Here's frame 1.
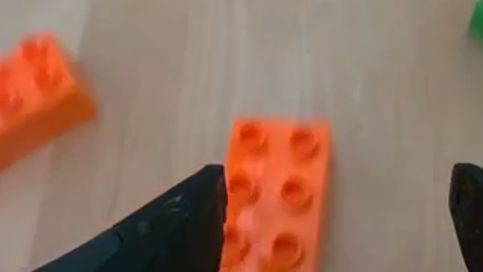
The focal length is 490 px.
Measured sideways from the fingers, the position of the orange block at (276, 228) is 14 millimetres left.
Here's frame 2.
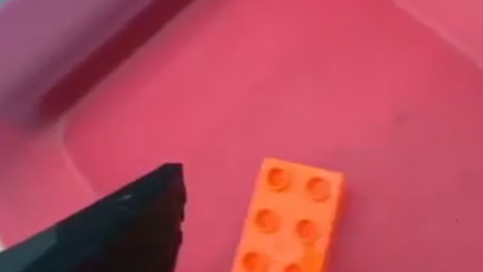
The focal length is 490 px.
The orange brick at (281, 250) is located 78 millimetres from the end effector's fingertips.
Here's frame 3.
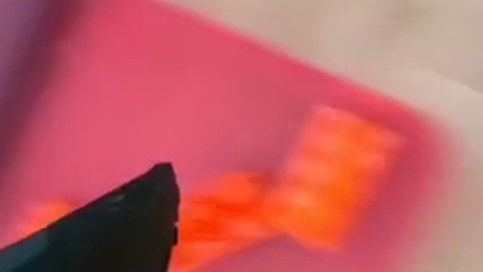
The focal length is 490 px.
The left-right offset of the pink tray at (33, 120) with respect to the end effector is 176 millimetres left.
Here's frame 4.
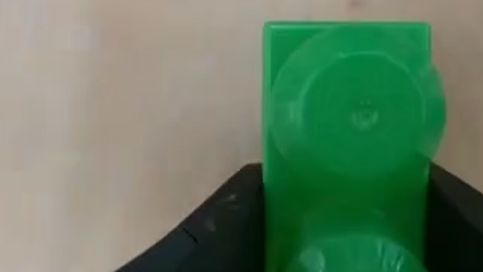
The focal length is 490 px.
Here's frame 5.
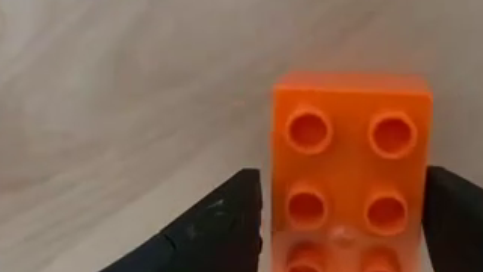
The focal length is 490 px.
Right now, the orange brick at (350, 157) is 15 millimetres from the gripper tips.
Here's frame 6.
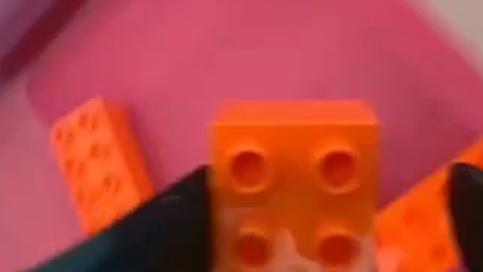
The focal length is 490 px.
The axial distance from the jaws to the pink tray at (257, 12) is 143 millimetres.
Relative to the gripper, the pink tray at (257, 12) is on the left.
